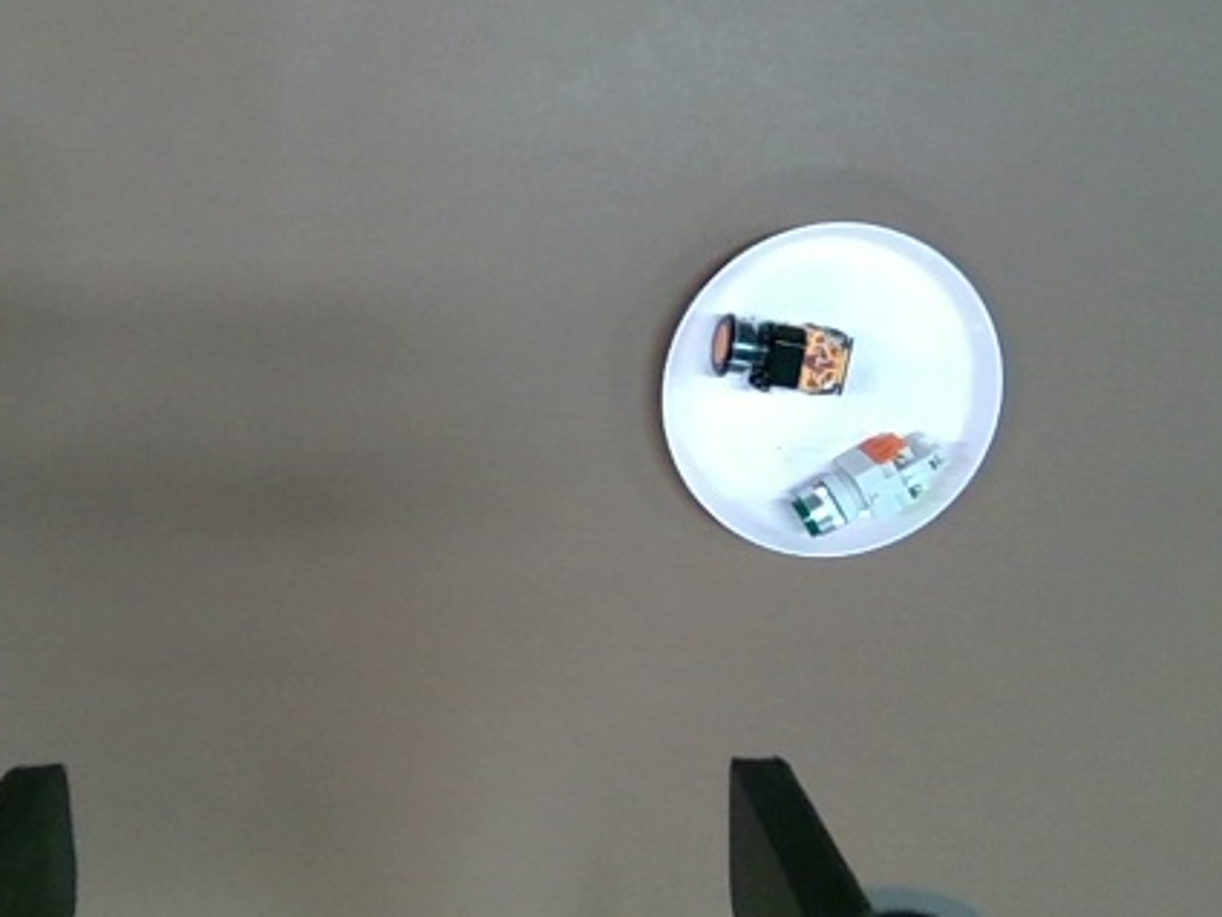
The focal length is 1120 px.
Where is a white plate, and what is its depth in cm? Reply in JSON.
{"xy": [745, 445], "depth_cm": 62.0}
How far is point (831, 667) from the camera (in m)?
0.650
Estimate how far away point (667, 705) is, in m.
0.655
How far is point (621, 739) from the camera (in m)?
0.660
